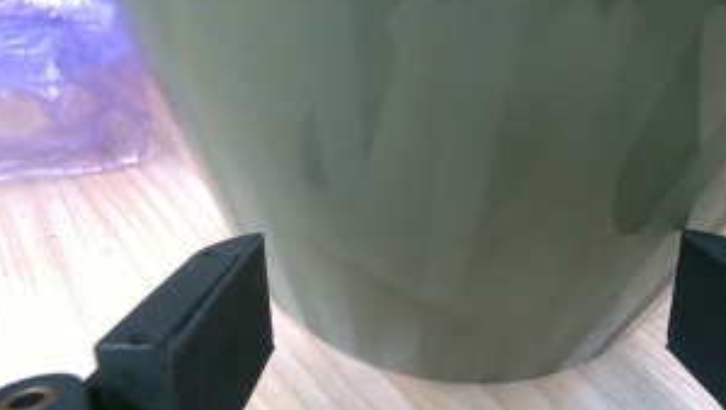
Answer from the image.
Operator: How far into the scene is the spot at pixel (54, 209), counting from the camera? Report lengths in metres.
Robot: 0.193 metres
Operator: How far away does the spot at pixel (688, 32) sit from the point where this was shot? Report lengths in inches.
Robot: 2.5 inches
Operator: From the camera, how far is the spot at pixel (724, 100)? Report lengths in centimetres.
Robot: 7.2 centimetres
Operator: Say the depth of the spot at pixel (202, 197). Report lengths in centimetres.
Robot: 19.5 centimetres
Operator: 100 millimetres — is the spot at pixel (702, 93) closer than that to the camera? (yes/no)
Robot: yes
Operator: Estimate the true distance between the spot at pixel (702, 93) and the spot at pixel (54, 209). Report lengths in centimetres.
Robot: 19.7 centimetres
